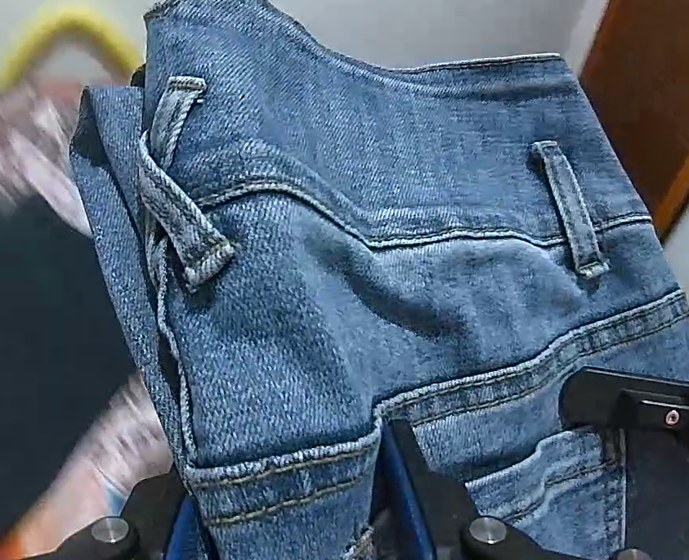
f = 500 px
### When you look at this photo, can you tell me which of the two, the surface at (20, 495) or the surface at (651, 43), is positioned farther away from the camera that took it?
the surface at (651, 43)

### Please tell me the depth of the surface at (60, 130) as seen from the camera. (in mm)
roughly 566 millimetres

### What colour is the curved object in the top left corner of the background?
The curved object in the top left corner is yellow.

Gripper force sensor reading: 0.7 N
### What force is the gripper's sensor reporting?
The gripper's force sensor is reporting 0.7 N.

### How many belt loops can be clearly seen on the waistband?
Two belt loops can be clearly seen on the waistband.

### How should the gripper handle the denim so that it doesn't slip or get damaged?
Grip a thick seam firmly and lift slowly, without pulling on the belt loops.

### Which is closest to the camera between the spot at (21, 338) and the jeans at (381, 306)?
the jeans

